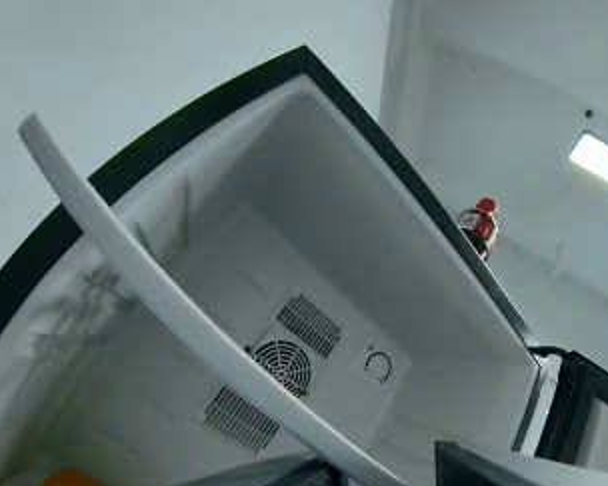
Query: Where along the depth axis is the spot at pixel (305, 95), counting from the camera? Give it in mm.
Result: 210 mm.
Query: How far is the spot at pixel (163, 195) from me, looking through this camera? Give it in mm.
Result: 180 mm.
Query: How far is the spot at pixel (599, 109) from me, looking through this camera? Give it in mm.
Result: 1289 mm.
Query: Quick one: the spot at pixel (163, 137) nearer the lens than the spot at pixel (405, 41)? True or false?
Result: True.
Query: what depth is the spot at pixel (351, 281) at
Give it in mm.
Result: 342 mm.
Query: What's the depth to the spot at pixel (457, 91)? Give it in mm.
Result: 2010 mm.
Query: The spot at pixel (305, 95) to the spot at pixel (351, 281), how far? Give it in mm.
Result: 206 mm.
